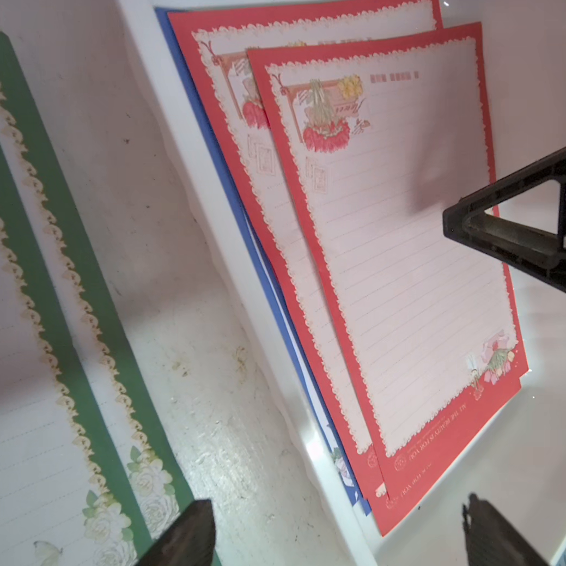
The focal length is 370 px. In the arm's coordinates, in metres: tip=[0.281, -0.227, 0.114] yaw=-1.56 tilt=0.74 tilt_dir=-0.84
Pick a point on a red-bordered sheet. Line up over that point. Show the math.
Red-bordered sheet: pixel (380, 124)
Where the gripper would land: (221, 424)
Gap right in the picture ≈ 0.096 m
Gap up in the picture ≈ 0.158 m
Picture right, in the arm's axes = (cos(yaw), sin(yaw)) = (cos(-1.56), sin(-1.56)) = (0.011, -1.000)
Picture up, in the arm's axes = (-sin(yaw), cos(yaw)) = (1.000, 0.011)
Move = gap right × picture right + gap up × picture up = 0.096 × (0.011, -1.000) + 0.158 × (1.000, 0.011) = (0.159, -0.094) m
Goal = tip + move = (0.281, -0.227) + (0.159, -0.094) = (0.440, -0.321) m
Distance to move = √(0.159² + (-0.094)²) = 0.185 m
Lined up before moving (within 0.02 m)? 0.185 ≥ 0.02, so no
